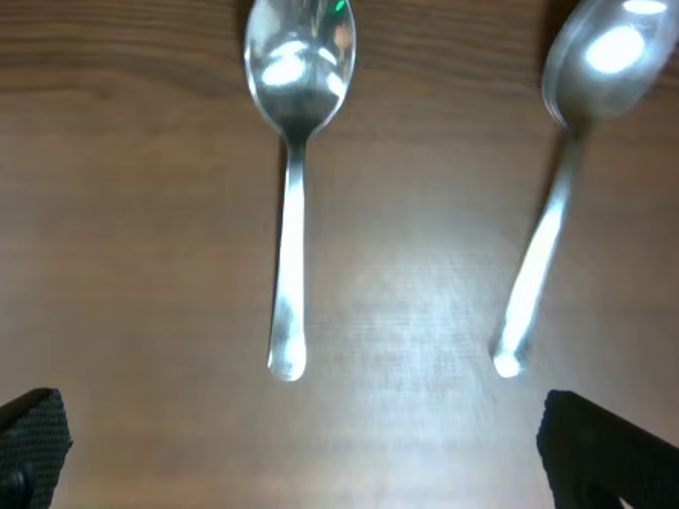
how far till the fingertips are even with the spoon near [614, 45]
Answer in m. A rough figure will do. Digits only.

0.13

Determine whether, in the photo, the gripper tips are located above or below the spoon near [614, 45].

below

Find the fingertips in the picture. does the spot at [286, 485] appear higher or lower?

lower

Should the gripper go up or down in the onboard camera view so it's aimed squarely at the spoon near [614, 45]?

up

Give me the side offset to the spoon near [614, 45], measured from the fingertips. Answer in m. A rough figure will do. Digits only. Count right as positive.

0.12

